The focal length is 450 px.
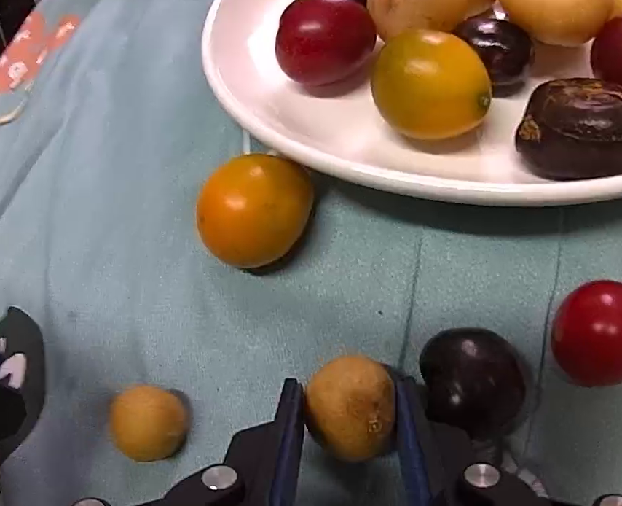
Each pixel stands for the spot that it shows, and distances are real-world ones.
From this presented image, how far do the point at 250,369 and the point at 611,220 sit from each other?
0.433ft

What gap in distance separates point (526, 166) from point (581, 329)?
0.062 meters

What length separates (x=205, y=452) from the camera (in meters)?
0.136

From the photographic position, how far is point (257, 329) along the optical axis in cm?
15.0

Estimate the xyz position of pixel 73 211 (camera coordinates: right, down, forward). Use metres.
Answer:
(-0.121, -0.023, 0.205)

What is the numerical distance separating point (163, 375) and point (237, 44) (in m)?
0.146

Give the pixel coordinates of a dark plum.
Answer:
(473, 383)

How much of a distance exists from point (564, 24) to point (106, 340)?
0.682 ft

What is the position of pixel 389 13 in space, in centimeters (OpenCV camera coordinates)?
(2.8, -9.3, 15.4)

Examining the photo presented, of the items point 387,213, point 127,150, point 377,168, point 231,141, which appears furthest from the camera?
point 127,150

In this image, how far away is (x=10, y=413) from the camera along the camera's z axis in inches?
4.04

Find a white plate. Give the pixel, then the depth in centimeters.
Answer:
(285, 131), 14.7 centimeters

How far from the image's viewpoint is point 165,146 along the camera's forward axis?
20.5 cm

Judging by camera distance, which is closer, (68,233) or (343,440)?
(343,440)

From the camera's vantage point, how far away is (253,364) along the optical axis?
14.5 cm

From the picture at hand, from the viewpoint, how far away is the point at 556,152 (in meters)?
0.117

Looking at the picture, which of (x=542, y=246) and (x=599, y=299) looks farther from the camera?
(x=542, y=246)

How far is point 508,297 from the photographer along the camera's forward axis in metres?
0.127

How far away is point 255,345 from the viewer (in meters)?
0.148
